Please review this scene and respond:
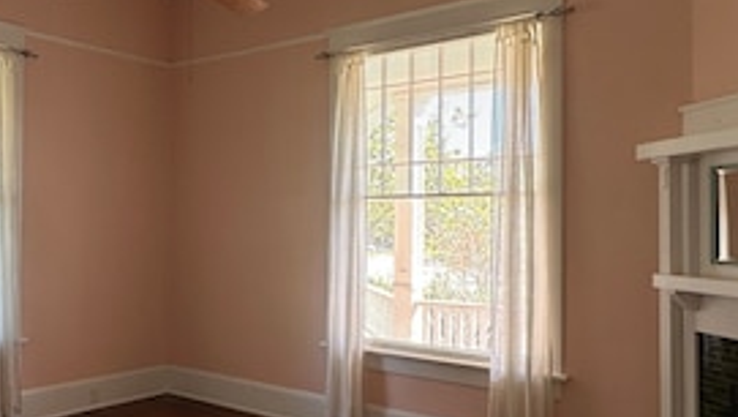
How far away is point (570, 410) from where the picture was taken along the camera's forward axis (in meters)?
4.07

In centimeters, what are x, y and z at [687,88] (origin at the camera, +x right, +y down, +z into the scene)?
(158, -61, 382)

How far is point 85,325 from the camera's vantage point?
507 centimetres

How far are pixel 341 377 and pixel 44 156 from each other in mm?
2699

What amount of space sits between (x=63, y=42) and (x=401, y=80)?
2.55 m

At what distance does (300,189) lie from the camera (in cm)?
512

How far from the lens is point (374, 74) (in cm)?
485

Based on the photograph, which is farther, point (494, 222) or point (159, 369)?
point (159, 369)

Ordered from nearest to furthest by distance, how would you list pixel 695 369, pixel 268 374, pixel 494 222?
pixel 695 369
pixel 494 222
pixel 268 374

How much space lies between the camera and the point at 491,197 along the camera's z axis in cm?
432

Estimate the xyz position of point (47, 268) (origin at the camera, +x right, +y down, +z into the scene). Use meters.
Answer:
(-2.42, 0.45, 4.81)

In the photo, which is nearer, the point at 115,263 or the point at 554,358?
the point at 554,358

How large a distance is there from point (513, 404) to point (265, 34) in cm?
320

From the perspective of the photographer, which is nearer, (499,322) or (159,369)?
(499,322)

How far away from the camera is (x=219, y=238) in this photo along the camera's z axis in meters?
5.51

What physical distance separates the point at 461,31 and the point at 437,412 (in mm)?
2414

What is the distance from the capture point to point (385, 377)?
468 cm

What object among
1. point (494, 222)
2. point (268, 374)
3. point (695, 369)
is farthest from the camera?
point (268, 374)

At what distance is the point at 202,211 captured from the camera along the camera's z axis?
18.4 ft

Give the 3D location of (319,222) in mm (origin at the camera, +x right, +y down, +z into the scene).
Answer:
(-397, 104, 5019)

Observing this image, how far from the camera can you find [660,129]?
12.7 ft

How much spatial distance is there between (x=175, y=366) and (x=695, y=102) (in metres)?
4.26

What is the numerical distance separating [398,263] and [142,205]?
7.46 ft
